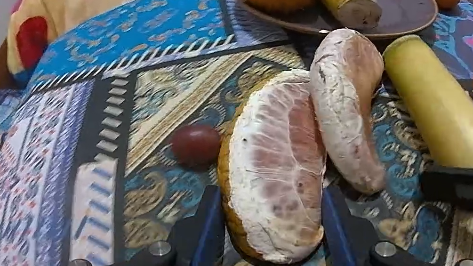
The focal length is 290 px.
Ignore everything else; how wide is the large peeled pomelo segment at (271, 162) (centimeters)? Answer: 4.6 cm.
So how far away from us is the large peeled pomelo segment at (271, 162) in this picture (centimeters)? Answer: 11.7 cm.
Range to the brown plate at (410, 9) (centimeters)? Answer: 24.1 cm.
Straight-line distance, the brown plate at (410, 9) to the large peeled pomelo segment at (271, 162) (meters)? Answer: 0.219 m.
